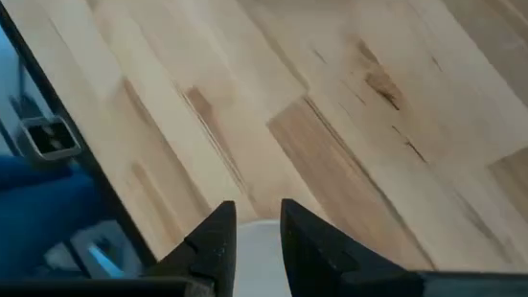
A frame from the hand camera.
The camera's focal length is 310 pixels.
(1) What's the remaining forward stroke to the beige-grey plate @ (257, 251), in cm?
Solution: Approximately 13.0 centimetres.
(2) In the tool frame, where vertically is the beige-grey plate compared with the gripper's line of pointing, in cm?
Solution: 11.4 centimetres down.
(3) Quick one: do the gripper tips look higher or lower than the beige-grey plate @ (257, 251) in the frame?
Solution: Higher.
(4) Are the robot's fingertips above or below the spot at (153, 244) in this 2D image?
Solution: Above.
